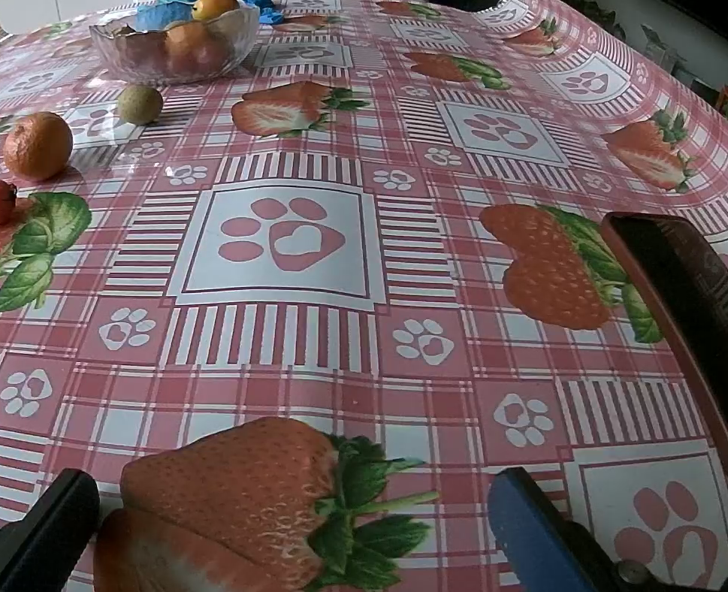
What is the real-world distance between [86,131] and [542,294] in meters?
0.266

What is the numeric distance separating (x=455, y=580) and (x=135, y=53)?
32.3cm

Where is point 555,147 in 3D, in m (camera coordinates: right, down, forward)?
(0.125, -0.096, 0.269)

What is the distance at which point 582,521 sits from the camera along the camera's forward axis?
109 millimetres

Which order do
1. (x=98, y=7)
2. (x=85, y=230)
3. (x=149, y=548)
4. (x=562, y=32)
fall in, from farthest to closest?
(x=98, y=7) → (x=562, y=32) → (x=85, y=230) → (x=149, y=548)

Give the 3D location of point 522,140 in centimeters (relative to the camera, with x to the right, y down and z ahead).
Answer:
(10.1, -9.7, 26.6)

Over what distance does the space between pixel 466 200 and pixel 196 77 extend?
20.5cm

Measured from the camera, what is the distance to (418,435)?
124 millimetres

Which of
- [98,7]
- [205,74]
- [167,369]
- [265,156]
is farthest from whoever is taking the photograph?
[98,7]

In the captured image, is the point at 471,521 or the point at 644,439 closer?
the point at 471,521

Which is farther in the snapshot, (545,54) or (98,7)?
(98,7)

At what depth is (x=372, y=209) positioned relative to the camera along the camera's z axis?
0.634 ft

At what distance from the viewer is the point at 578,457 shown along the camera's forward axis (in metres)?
0.124

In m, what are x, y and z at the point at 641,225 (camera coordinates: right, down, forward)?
(0.141, -0.038, 0.201)

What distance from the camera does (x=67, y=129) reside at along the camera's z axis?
0.191 m

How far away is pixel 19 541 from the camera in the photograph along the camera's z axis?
6.1cm

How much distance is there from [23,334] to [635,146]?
14.91 inches

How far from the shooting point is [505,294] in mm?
167

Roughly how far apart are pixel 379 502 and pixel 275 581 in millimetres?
33

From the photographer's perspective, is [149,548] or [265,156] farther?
[265,156]

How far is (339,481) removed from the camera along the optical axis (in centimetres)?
11.1

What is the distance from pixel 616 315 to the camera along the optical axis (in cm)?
16.9

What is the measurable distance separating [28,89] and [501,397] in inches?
16.93
